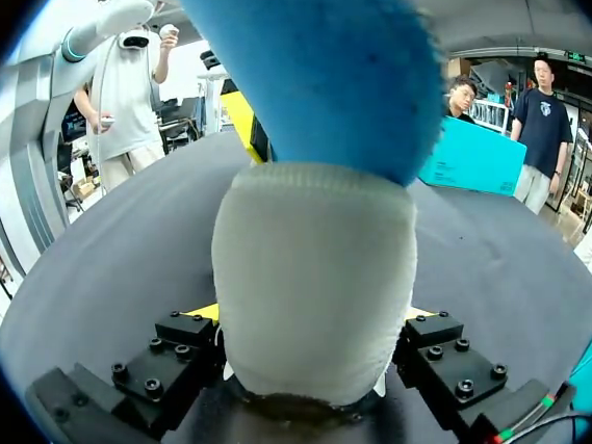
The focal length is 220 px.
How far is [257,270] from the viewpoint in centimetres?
5.5

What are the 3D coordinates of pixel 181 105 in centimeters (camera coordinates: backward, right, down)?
(-190.8, -127.2, -126.0)

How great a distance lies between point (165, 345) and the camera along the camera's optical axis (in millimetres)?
62

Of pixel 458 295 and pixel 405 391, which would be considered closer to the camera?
pixel 405 391

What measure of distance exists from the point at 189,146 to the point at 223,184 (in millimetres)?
437

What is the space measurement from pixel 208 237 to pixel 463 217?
0.344m

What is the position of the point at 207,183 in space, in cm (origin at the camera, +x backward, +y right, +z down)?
(-34.6, -15.0, -6.5)

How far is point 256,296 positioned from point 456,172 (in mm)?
441

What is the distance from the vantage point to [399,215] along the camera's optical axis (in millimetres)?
48

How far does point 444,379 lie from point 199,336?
0.083m

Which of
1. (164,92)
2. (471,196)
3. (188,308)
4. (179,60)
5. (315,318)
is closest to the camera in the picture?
(315,318)

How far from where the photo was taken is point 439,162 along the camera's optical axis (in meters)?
0.331

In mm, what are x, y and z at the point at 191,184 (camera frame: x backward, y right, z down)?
(-348, -182, -65)

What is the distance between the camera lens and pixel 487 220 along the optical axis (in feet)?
0.814

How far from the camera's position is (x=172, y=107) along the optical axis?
3348 mm

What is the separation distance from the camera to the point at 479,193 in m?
0.338

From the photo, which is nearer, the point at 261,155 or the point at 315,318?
the point at 315,318

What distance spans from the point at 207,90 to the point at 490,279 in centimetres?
222.5

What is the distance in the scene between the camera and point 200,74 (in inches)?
57.24

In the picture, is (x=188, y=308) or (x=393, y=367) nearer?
(x=393, y=367)

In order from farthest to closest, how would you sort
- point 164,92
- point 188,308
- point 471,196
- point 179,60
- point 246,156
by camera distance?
point 164,92 → point 179,60 → point 246,156 → point 471,196 → point 188,308

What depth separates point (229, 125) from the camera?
1.185 meters

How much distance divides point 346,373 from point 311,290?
0.034 m
